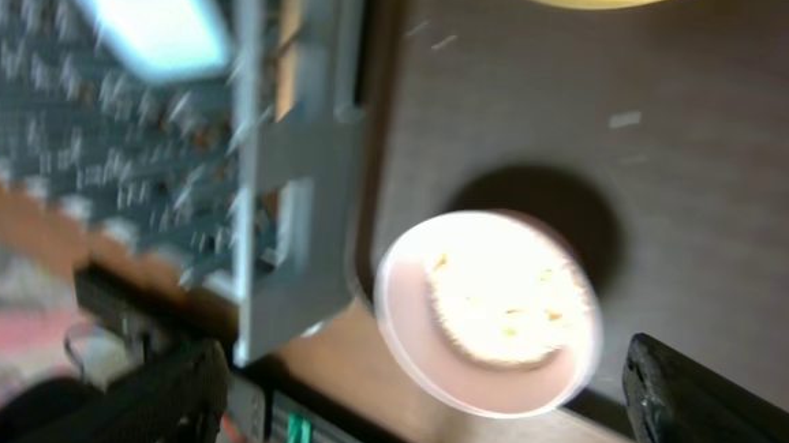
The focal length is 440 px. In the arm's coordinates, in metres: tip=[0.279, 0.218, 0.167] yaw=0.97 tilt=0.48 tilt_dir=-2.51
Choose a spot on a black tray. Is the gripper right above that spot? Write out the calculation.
Black tray: pixel (698, 194)
Spot straight below the gripper: (558, 200)
Error right in the image: about 0.064 m
Error up in the image: about 0.010 m
Image right, in the arm's axes = (cos(yaw), sin(yaw)) = (cos(0.97), sin(0.97)) = (0.565, 0.825)
Image up, in the arm's axes = (-sin(yaw), cos(yaw)) = (-0.825, 0.565)
Move = error right * image right + error up * image up = 0.064 * (0.565, 0.825) + 0.010 * (-0.825, 0.565) = (0.028, 0.058) m
Target = tip + move = (0.279, 0.218) + (0.028, 0.058) = (0.307, 0.276) m
Distance to move = sqrt(0.028^2 + 0.058^2) = 0.064 m
Lined up (within 0.02 m)? 0.064 >= 0.02, so no
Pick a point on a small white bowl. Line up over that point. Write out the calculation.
Small white bowl: pixel (494, 393)
Spot straight below the gripper: (558, 200)
Error right in the image: about -0.022 m
Error up in the image: about -0.113 m
Image right, in the arm's axes = (cos(yaw), sin(yaw)) = (cos(0.97), sin(0.97)) = (0.565, 0.825)
Image up, in the arm's axes = (-sin(yaw), cos(yaw)) = (-0.825, 0.565)
Move = error right * image right + error up * image up = -0.022 * (0.565, 0.825) + (-0.113) * (-0.825, 0.565) = (0.081, -0.082) m
Target = tip + move = (0.279, 0.218) + (0.081, -0.082) = (0.360, 0.136) m
Distance to move = sqrt(0.081^2 + (-0.082)^2) = 0.115 m
Lined up before moving (within 0.02 m)? 0.115 >= 0.02, so no
